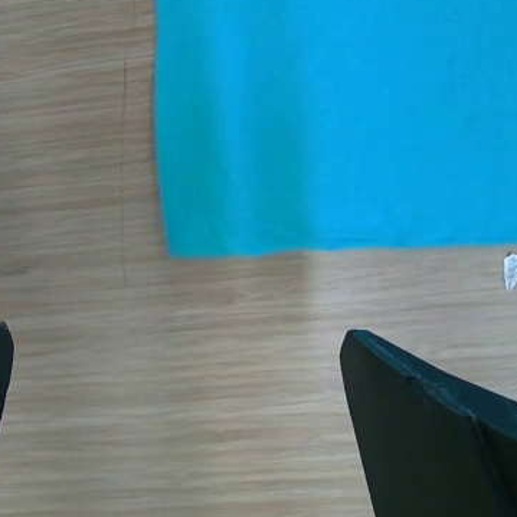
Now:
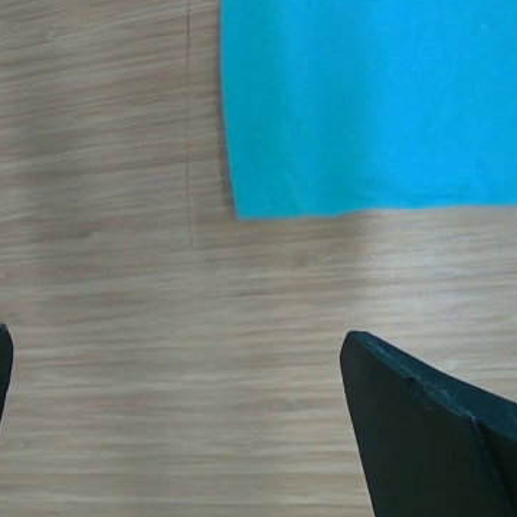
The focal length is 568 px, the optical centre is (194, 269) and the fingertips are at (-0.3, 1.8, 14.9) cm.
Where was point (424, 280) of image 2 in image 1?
[340, 315]
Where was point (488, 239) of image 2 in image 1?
[396, 279]
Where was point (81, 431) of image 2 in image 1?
[12, 469]
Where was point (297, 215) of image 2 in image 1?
[225, 255]
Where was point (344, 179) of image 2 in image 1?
[270, 223]
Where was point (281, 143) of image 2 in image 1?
[211, 188]
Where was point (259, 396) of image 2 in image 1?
[190, 429]
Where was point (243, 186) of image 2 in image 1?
[176, 228]
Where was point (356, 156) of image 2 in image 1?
[281, 202]
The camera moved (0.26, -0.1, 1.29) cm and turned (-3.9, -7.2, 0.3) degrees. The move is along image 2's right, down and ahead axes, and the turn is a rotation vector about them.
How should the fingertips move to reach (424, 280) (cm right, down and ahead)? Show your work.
Match in image 1: (340, 315)
Lens distortion: small
Corrected for the turn = (340, 315) rotated by (3.9, 7.2, -0.3) degrees = (419, 276)
Shift in x = 419 − 424 = -5 px, too small to triangulate
Depth by eye ≈ 23.9 cm
Right of the camera = (x − centre x) × depth ÷ focal length = (424 − 194) × 23.9 ÷ 568 = 9.7 cm
Down from the camera = (y − centre y) × depth ÷ focal length = (280 − 269) × 23.9 ÷ 568 = 0.5 cm
From the fingertips = (right, down, depth) − fingertips = (9.7, 0.5, 23.9) − (-0.3, 1.8, 14.9) = (10.0, -1.3, 9.0) cm
Is that point where the fingertips would close? no
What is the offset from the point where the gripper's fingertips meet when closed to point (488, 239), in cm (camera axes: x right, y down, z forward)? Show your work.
Match in image 1: (396, 279)
Lens distortion: small
Corrected for the turn = (396, 279) rotated by (3.9, 7.2, -0.3) degrees = (481, 238)
Shift in x = 481 − 488 = -7 px, too small to triangulate
Depth by eye ≈ 23.0 cm
Right of the camera ≈ 12.1 cm
Down from the camera ≈ -1.2 cm
From the fingertips = (right, down, depth) − fingertips = (12.1, -1.2, 23.0) − (-0.3, 1.8, 14.9) = (12.4, -3.0, 8.1) cm
Is that point where the fingertips would close? no
